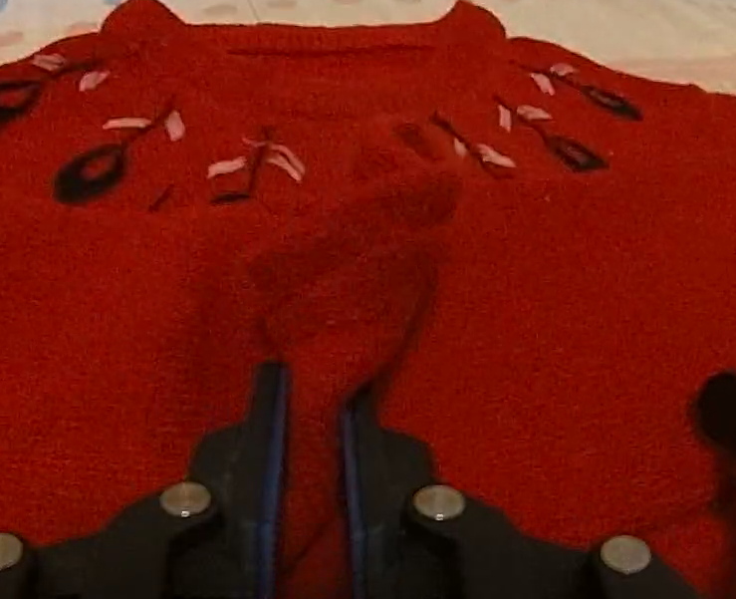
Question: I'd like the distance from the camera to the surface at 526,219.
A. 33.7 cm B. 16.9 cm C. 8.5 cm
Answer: B.

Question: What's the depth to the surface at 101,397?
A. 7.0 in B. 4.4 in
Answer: B.

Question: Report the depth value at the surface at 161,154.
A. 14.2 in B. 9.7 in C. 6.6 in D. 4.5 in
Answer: C.

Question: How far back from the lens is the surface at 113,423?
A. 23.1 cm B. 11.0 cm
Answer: B.

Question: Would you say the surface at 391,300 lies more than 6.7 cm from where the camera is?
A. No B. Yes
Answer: B.

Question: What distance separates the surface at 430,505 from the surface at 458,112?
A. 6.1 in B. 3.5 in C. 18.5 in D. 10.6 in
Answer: A.

